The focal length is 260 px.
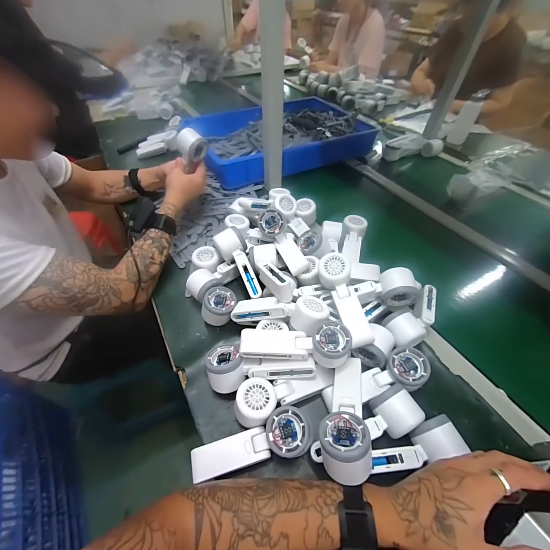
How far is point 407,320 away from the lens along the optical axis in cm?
44.8

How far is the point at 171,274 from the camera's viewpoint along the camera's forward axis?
0.56 m

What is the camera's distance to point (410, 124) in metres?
1.05

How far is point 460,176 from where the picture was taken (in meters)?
0.74

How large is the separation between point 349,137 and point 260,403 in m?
0.85

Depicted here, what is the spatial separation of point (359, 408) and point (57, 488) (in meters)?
0.94

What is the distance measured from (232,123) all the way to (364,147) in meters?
0.50

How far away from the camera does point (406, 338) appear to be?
430 millimetres

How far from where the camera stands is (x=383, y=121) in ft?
3.69

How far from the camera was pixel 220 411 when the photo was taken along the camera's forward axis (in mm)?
395

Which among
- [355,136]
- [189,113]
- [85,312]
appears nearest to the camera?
[85,312]

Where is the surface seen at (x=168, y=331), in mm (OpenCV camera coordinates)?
(-195, 103, 472)

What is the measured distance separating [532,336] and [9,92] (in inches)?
49.77

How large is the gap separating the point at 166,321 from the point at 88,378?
1.382 feet

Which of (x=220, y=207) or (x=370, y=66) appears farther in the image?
(x=370, y=66)

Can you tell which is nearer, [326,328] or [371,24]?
[326,328]

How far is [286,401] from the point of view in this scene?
37.9cm

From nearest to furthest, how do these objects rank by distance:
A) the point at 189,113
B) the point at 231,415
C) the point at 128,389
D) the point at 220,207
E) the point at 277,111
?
the point at 231,415 < the point at 277,111 < the point at 220,207 < the point at 128,389 < the point at 189,113

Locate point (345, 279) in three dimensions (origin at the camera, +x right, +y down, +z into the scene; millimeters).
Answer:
(123, 8, 448)

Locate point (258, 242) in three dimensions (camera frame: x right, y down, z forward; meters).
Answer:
(-0.038, -0.073, 0.587)

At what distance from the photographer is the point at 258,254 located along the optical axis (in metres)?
0.51

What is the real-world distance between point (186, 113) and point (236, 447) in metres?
1.38

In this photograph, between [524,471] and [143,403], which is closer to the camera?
[524,471]
